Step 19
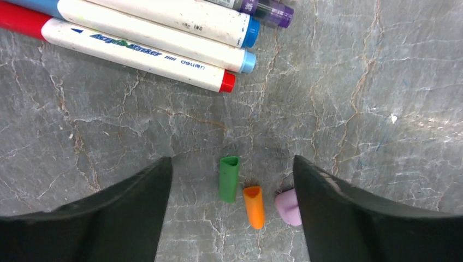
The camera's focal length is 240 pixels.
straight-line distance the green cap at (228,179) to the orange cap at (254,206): 28 millimeters.
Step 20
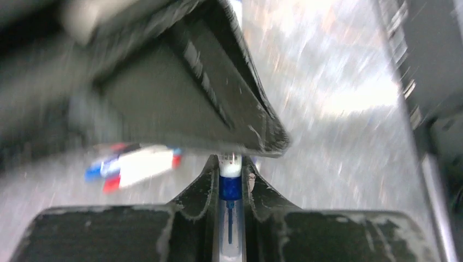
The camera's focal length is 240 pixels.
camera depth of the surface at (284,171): 292 millimeters.
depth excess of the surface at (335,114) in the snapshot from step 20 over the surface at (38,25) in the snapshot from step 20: 205 millimeters.
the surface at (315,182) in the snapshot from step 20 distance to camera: 288 millimeters.
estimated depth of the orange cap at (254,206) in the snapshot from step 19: 161 millimeters.
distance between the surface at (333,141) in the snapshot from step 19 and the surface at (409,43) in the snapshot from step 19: 67 millimeters.
